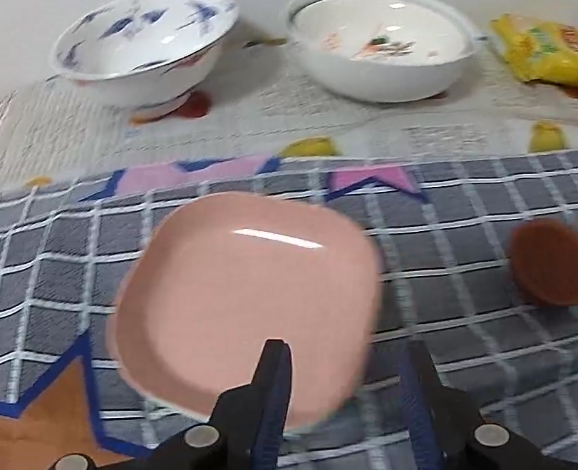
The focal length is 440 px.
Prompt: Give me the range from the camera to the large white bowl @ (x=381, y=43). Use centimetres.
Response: 46.4 centimetres

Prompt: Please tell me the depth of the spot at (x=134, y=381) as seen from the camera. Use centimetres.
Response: 20.8 centimetres

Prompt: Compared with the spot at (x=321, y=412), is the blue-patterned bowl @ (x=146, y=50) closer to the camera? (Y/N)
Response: N

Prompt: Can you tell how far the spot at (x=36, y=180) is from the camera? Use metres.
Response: 0.354 metres

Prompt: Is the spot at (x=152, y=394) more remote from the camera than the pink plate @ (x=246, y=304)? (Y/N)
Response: N

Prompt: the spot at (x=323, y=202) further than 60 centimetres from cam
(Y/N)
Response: N

